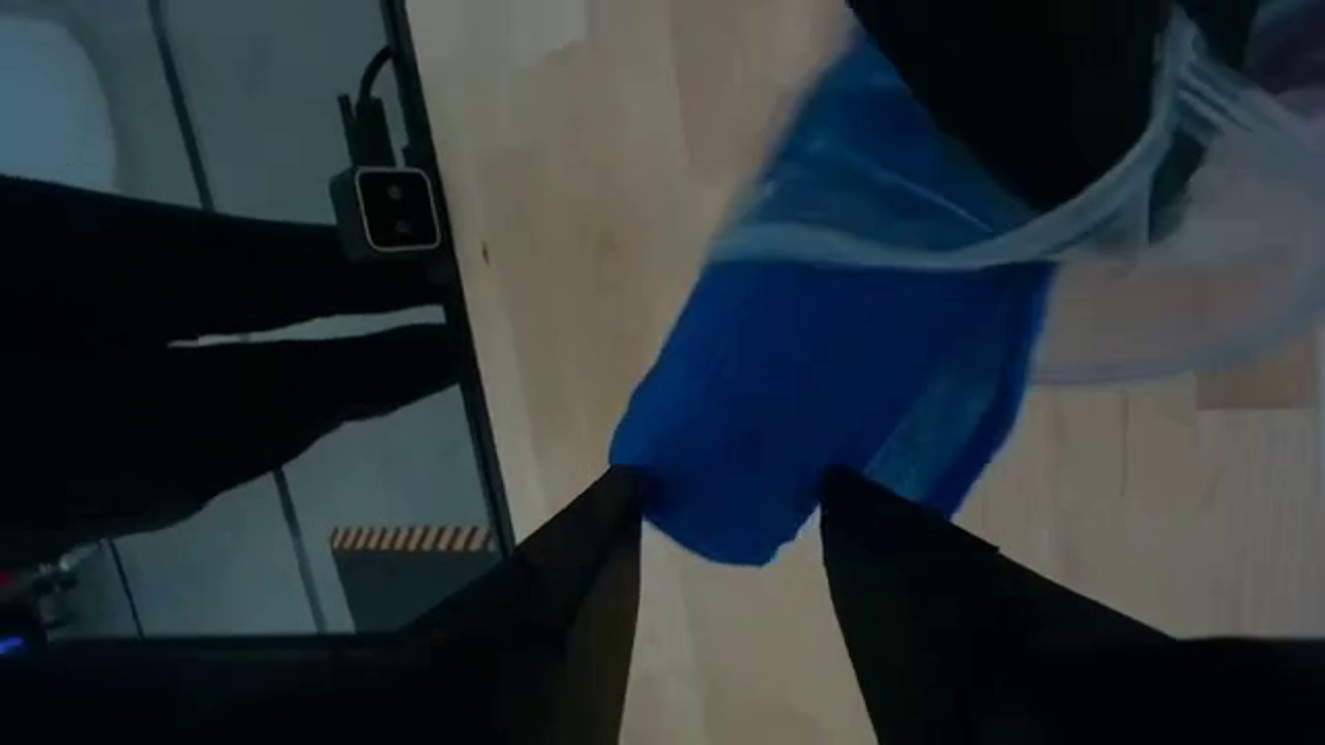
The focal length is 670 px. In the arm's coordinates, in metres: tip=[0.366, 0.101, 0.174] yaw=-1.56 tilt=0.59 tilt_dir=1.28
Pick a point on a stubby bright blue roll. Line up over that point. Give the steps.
Stubby bright blue roll: at (835, 363)
Spot straight below the gripper: (733, 490)
Error right in the image: about 0.016 m
Error up in the image: about 0.022 m
Image right, in the arm's axes = (cos(yaw), sin(yaw)) = (cos(-1.56), sin(-1.56)) = (0.011, -1.000)
Image up, in the arm's axes = (-sin(yaw), cos(yaw)) = (1.000, 0.011)
Move = error right * image right + error up * image up = 0.016 * (0.011, -1.000) + 0.022 * (1.000, 0.011) = (0.022, -0.016) m
Goal = tip + move = (0.366, 0.101) + (0.022, -0.016) = (0.388, 0.085) m
Distance to move = sqrt(0.022^2 + (-0.016)^2) = 0.027 m
Lined up before moving (within 0.02 m)? 0.027 >= 0.02, so no
